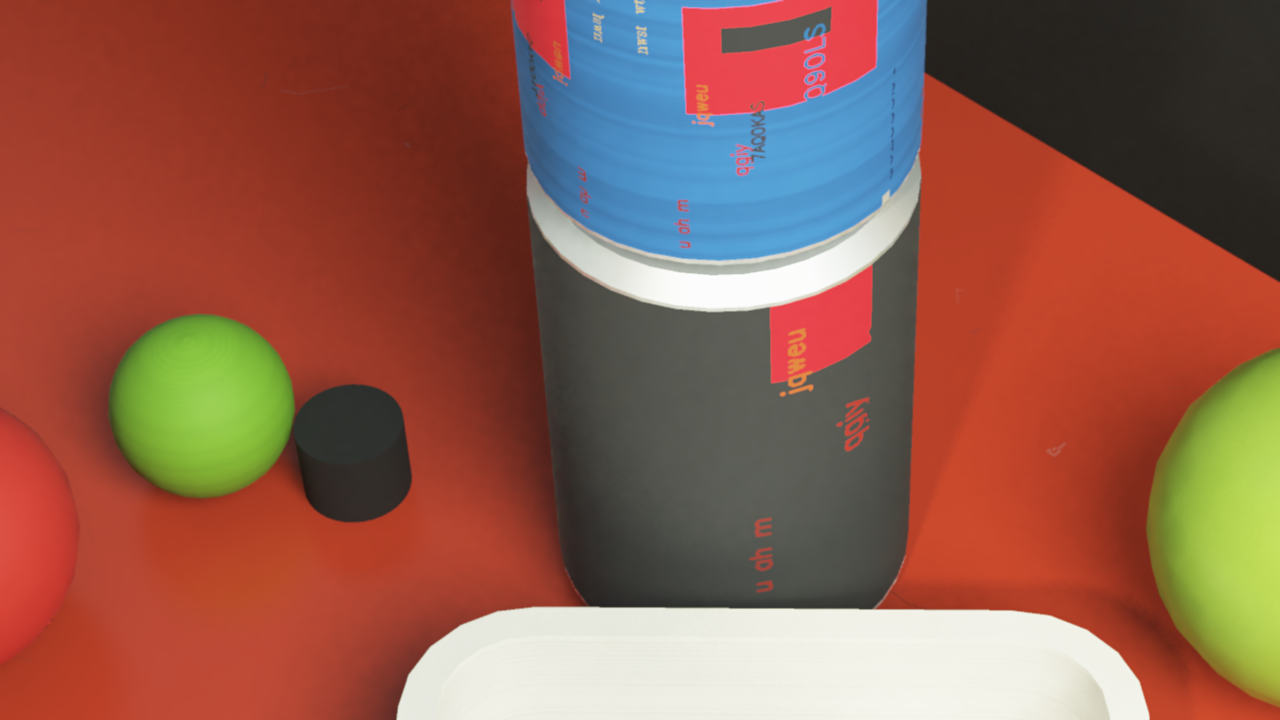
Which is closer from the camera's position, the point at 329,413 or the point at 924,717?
the point at 924,717

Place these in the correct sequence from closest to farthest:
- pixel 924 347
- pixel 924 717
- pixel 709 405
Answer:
pixel 709 405 → pixel 924 717 → pixel 924 347

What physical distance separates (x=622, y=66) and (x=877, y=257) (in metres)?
0.068

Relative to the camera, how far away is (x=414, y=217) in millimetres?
695

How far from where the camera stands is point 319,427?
0.621 meters

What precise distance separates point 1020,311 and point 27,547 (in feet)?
0.763

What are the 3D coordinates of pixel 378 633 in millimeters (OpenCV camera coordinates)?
(-55, 57, 604)

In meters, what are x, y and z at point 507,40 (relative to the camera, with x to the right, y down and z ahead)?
(-0.034, -0.082, 0.741)

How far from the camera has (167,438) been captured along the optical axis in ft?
1.991

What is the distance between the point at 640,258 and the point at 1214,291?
0.196 metres

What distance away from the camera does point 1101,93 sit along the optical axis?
93.8 centimetres

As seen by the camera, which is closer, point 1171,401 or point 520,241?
point 1171,401

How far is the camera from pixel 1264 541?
538 millimetres

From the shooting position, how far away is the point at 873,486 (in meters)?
0.569

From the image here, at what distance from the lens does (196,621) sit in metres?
0.609

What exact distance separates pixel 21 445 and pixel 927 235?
0.728 feet

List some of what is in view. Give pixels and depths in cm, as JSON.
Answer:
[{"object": "cap", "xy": [353, 453], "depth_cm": 61.5}]

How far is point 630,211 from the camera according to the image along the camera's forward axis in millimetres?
509
